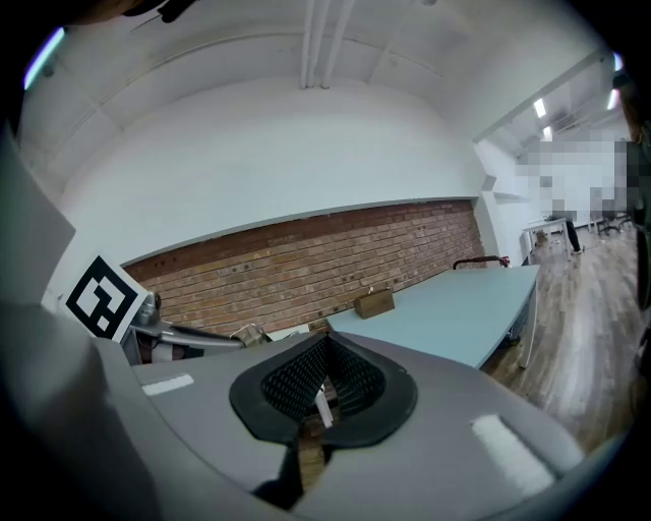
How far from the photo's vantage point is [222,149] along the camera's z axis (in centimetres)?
79.5

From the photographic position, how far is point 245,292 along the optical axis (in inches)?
34.61

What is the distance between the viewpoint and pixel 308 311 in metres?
0.946

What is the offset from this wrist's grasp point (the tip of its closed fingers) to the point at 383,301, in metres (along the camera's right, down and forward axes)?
(0.311, 0.186, 0.679)

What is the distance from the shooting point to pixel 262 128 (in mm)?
869

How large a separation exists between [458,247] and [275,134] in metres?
1.947

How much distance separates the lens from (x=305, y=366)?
0.078m

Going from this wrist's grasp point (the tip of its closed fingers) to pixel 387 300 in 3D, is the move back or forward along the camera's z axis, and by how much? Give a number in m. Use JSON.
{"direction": "forward", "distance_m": 0.682}

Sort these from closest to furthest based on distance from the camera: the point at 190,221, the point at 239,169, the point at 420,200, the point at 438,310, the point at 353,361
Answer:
the point at 353,361, the point at 438,310, the point at 190,221, the point at 239,169, the point at 420,200

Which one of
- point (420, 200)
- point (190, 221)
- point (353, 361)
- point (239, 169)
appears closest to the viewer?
point (353, 361)

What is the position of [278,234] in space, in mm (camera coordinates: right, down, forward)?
(-322, -150, 960)

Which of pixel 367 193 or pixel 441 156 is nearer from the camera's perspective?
pixel 367 193

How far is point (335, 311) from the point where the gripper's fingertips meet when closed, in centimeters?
92.7

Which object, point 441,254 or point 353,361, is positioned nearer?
point 353,361

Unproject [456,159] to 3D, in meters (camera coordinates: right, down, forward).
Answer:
(1.546, -1.186, 1.330)

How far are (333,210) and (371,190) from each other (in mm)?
313

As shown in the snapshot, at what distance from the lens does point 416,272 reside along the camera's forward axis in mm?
1153

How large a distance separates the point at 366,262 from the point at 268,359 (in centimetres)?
104.7

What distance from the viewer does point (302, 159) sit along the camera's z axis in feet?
2.975

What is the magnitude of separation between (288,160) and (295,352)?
1089mm

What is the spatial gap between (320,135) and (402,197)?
0.764 m

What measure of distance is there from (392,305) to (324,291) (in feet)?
1.388

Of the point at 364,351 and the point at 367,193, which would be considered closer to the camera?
the point at 364,351

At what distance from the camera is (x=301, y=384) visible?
7.4 cm

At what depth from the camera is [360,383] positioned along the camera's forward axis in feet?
0.228

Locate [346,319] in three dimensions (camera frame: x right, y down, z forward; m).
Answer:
(0.107, 0.354, 0.844)

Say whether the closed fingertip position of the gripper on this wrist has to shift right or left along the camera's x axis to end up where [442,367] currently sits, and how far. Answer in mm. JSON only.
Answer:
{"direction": "right", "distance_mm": 62}
